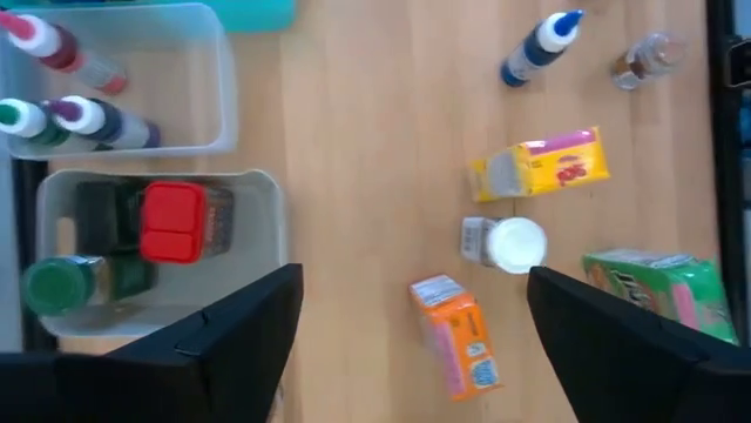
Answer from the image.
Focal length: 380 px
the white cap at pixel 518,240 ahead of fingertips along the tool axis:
17.7 cm
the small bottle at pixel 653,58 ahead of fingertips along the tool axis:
29.4 cm
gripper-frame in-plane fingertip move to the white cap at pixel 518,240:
9.8 cm right and 6.5 cm down
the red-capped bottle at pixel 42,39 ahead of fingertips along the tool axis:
22.4 cm
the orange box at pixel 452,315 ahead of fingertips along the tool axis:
14.1 cm
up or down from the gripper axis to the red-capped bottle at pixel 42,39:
up
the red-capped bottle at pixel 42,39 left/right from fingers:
27.2 cm left
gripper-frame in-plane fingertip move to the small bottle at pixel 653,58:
25.1 cm right and 7.4 cm up
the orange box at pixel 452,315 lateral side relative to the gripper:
right
